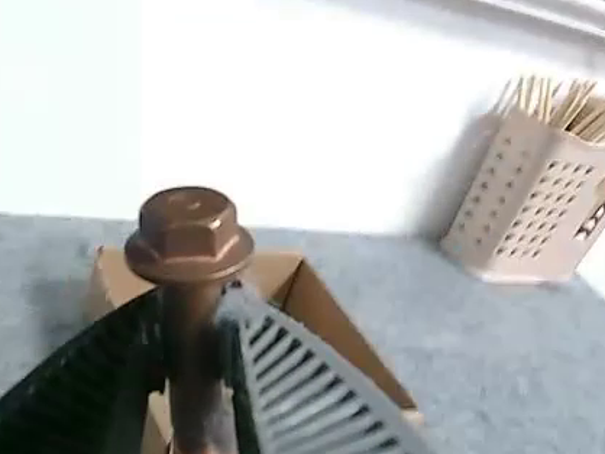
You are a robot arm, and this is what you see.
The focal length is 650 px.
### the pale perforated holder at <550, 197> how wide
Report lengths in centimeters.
13.3 centimeters

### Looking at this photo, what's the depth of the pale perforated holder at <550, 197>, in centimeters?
58.1 centimeters

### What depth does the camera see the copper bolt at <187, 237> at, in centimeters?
10.4 centimeters

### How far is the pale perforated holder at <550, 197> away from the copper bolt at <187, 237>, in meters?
0.567 meters

